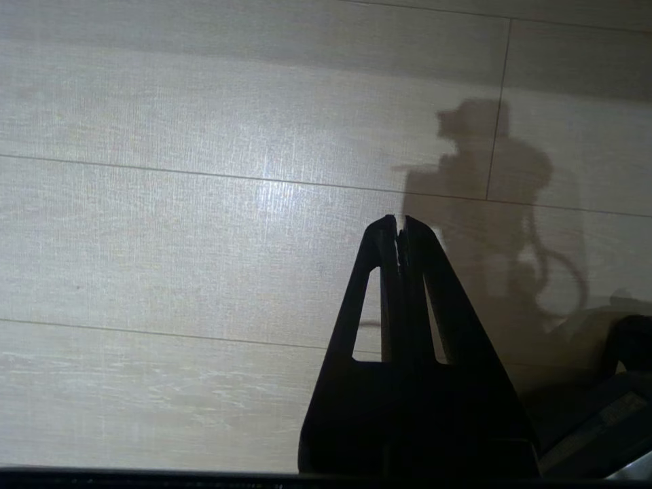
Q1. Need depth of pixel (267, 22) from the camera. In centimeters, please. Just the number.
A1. 47.6

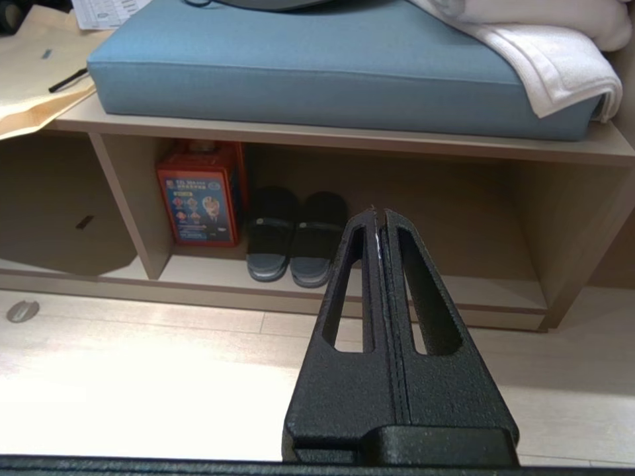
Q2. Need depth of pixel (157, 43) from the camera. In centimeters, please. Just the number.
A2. 62.0

